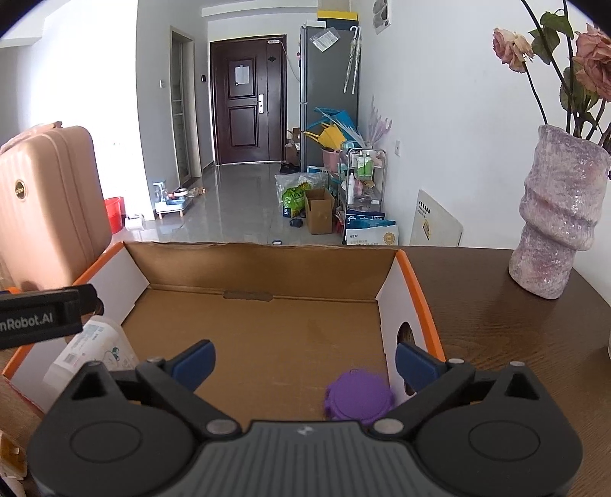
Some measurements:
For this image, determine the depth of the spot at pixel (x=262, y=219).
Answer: 2.428 m.
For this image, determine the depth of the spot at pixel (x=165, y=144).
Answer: 2.554 m.
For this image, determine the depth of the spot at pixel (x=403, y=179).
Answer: 1.448 m.
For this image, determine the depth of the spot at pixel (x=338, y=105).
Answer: 2.379 m.
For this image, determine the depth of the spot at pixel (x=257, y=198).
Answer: 2.892 m.
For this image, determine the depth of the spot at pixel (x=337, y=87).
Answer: 2.266 m.
